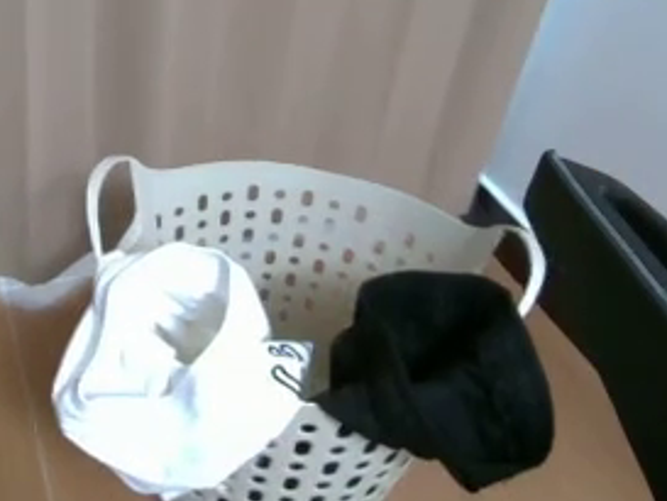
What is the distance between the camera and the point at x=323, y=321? It's 112.6 cm away.
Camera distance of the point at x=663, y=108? Its depth is about 113.5 cm.
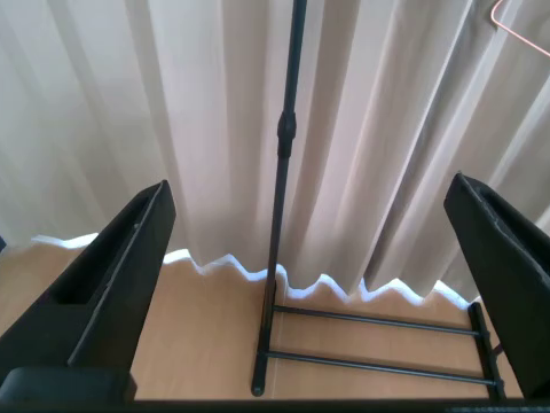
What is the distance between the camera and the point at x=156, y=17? It's 76.4 cm away.
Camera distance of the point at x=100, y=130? Its depth is about 103.8 cm.
